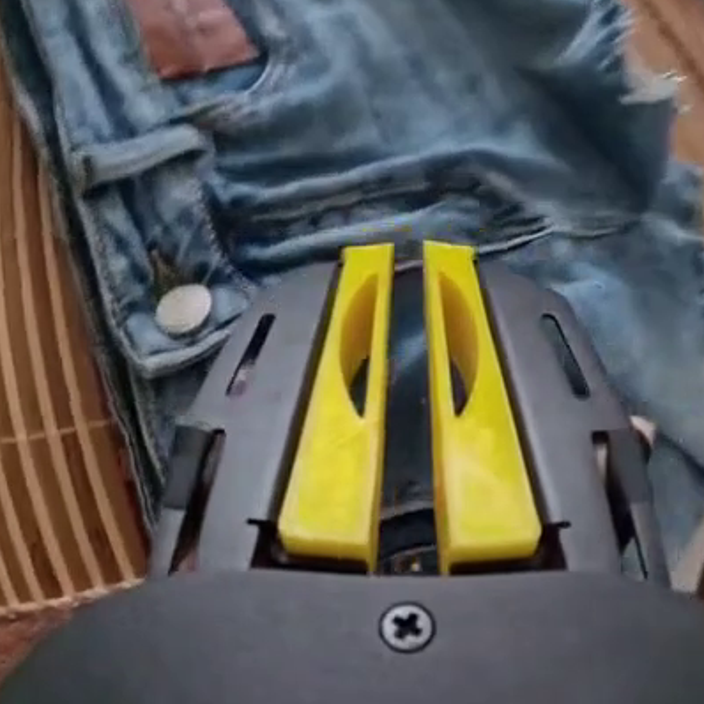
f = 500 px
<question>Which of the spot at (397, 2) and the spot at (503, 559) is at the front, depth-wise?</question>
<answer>the spot at (503, 559)</answer>
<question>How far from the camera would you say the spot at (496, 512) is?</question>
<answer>0.071 metres</answer>
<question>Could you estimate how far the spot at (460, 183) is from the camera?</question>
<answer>0.285 metres</answer>
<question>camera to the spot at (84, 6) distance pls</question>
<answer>0.218 metres</answer>
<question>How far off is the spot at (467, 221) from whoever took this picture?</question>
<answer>0.283 metres</answer>
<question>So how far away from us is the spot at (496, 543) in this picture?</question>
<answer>0.068 metres</answer>
